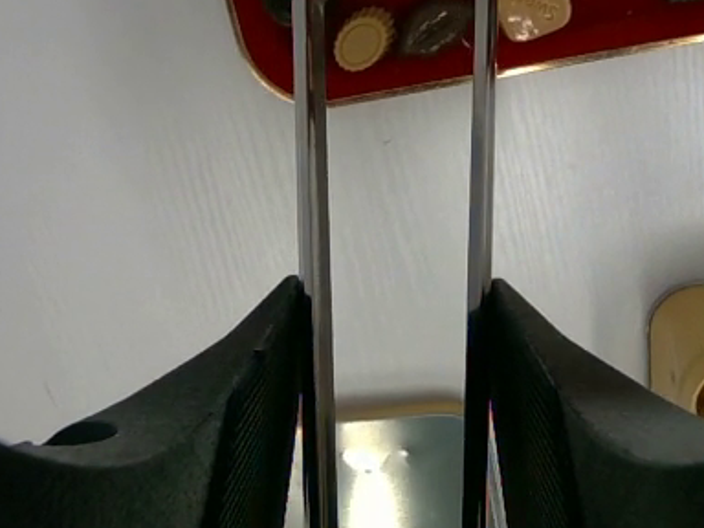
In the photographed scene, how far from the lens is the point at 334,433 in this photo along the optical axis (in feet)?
1.105

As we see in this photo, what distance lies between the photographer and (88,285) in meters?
0.329

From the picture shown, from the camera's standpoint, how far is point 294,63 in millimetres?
256

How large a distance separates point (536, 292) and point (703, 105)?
10.0 cm

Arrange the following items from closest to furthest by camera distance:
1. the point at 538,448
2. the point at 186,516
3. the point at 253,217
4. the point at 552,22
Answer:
1. the point at 186,516
2. the point at 538,448
3. the point at 552,22
4. the point at 253,217

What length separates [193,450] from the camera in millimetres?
71

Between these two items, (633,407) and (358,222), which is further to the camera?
(358,222)

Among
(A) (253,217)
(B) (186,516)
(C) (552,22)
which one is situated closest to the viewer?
(B) (186,516)

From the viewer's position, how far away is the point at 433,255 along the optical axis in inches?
11.84

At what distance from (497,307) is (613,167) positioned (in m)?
0.173

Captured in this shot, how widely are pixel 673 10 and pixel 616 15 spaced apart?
0.020 meters

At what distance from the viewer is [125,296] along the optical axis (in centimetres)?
32.9

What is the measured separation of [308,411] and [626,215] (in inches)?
7.68

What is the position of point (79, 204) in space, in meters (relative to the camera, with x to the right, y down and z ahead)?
(-0.114, -0.026, 0.312)

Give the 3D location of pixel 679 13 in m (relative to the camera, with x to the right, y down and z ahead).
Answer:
(0.115, -0.088, 0.239)

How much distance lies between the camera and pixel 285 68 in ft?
0.853

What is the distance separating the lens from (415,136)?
279 millimetres

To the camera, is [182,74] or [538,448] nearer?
[538,448]

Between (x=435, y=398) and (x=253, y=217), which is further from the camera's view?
(x=435, y=398)

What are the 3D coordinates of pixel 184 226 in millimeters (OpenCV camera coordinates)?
(-70, -16, 310)

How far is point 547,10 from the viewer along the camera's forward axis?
240mm

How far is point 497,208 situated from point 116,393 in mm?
199
